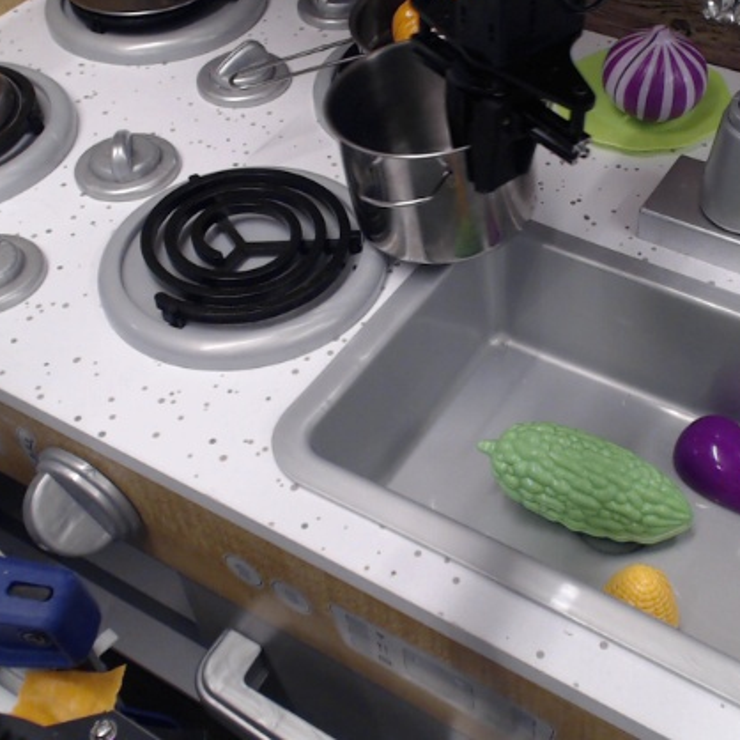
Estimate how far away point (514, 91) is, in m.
0.423
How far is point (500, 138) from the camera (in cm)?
43.2
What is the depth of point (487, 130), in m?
0.434
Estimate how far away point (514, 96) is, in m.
0.425
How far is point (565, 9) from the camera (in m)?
0.422
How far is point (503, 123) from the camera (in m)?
0.426
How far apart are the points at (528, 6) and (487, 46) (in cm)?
2.2
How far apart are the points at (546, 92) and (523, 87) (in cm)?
2.1
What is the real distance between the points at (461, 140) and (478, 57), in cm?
4.9
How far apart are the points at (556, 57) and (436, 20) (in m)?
0.053
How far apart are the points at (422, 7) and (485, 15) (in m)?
0.047
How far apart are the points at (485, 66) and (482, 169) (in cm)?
4.9
